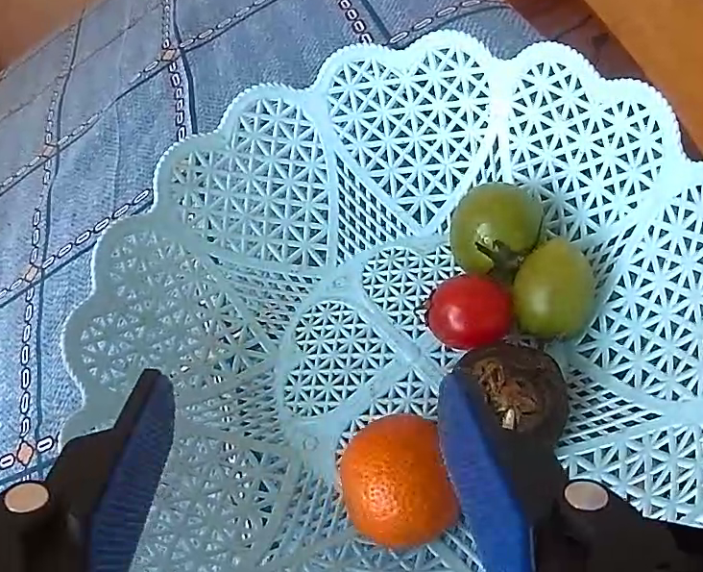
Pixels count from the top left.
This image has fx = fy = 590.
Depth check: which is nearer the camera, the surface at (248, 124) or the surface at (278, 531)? the surface at (278, 531)
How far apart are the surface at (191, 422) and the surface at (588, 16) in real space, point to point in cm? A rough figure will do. ~142 centimetres
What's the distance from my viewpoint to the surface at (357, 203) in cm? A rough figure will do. ~24 centimetres
